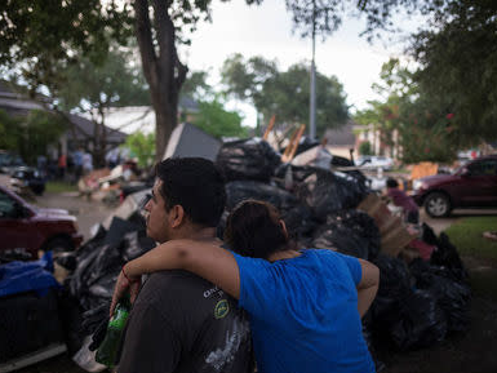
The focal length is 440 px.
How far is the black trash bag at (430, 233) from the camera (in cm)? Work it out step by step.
Edge pixels: (428, 224), (430, 245)
Real span ≈ 32.4 cm
Span in the image = sqrt((430 - 428)^2 + (245 - 224)^2) = 21 px
Distance from the camera = focal length * real span / span in the image = 440 * 32.4 / 21 = 678.9 cm
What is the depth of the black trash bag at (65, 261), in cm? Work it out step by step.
Edge pixels: (54, 261), (77, 261)
Real span ≈ 28.1 cm
Span in the image = 77 - 54 = 23 px
Distance from the camera = focal length * real span / span in the image = 440 * 28.1 / 23 = 537.6 cm
